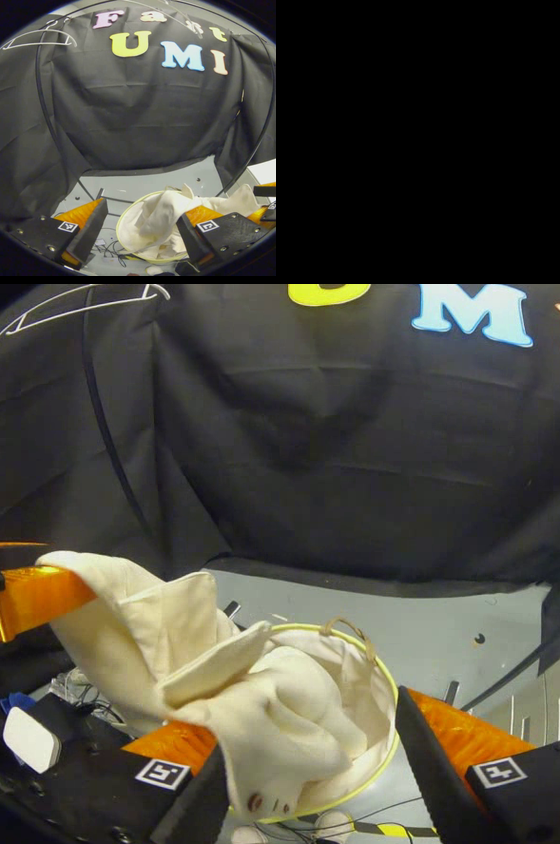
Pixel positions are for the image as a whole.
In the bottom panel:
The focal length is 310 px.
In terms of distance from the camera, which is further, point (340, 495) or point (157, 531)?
point (157, 531)

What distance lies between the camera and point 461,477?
776 millimetres

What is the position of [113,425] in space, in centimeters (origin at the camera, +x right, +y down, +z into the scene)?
(-62.8, -55.6, 87.9)

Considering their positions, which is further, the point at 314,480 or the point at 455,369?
the point at 314,480

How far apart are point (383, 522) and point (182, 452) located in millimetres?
759

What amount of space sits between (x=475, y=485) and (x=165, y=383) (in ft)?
3.538

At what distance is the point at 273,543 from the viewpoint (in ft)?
3.999

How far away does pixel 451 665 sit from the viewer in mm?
1007

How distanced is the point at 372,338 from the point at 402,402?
0.241 meters

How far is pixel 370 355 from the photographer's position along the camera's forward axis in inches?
24.69

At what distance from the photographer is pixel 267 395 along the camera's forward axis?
0.793 m

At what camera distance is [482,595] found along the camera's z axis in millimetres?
1106

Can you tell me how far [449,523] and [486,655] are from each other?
25.59 inches

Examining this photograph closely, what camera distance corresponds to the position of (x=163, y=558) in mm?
1317

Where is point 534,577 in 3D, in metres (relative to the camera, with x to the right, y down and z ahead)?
(1.064, 0.062, 0.956)

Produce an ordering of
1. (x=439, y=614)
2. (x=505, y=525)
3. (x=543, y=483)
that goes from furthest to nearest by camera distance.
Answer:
(x=439, y=614)
(x=505, y=525)
(x=543, y=483)

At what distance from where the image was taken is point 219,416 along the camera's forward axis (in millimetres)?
881
